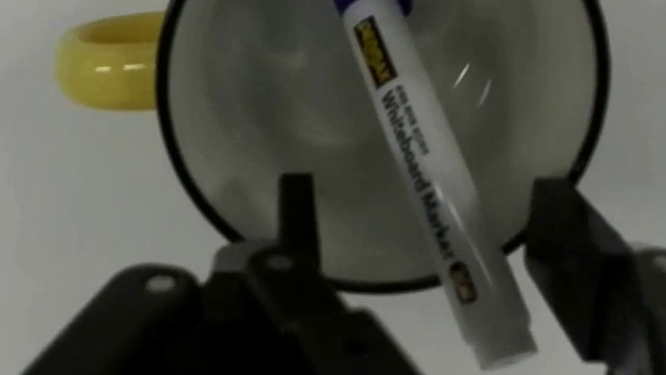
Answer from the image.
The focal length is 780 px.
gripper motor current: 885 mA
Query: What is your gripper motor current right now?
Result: 885 mA
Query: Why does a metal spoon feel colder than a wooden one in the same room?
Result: Metal conducts heat away from your hand faster than wood does.
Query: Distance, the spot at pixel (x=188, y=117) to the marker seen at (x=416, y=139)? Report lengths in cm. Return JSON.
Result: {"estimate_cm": 5.2}
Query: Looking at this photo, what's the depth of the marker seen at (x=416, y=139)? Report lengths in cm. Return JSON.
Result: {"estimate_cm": 17.8}
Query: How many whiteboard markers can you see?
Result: I can see one whiteboard marker.
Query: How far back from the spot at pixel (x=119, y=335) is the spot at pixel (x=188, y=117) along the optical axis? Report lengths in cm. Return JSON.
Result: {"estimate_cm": 6.8}
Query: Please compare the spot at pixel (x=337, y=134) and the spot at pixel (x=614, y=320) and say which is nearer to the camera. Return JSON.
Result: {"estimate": "spot at pixel (x=614, y=320)"}
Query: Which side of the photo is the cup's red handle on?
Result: The left, but the handle is yellow, not red
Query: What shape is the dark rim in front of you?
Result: Round, like a circle
